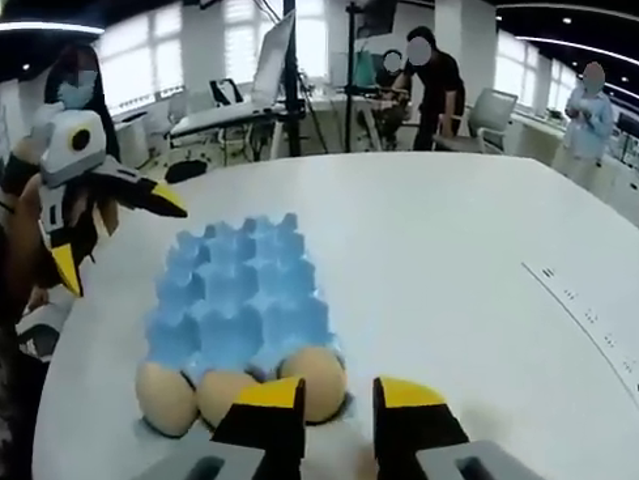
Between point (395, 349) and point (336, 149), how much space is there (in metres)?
2.022

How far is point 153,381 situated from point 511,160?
939 millimetres

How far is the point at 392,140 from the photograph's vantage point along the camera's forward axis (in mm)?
2508

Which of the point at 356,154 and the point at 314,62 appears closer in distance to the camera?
the point at 356,154

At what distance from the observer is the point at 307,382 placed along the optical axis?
0.135 metres

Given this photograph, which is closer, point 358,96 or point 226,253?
point 226,253

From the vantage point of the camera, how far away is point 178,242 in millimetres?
280

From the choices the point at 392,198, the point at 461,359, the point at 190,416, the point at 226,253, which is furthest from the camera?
the point at 392,198

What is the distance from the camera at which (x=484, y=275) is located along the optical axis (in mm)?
266

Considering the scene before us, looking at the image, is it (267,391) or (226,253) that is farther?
(226,253)

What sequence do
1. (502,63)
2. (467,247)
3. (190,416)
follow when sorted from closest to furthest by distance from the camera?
(190,416), (467,247), (502,63)

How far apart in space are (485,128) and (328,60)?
275.1cm

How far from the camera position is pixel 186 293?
8.70 inches

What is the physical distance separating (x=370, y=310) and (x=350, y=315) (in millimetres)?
19

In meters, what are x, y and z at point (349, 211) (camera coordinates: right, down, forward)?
(0.042, -0.041, 0.388)

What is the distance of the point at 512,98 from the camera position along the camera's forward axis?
4.988 ft

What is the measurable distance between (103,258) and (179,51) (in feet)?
14.422

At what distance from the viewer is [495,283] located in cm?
25.4

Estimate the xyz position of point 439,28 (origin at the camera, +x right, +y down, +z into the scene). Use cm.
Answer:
(172.3, -323.1, 295.8)

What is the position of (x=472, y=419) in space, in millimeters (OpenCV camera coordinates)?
(105, 125, 141)

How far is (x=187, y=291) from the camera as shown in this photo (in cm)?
22.3

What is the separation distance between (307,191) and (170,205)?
0.238m

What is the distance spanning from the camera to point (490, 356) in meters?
0.183
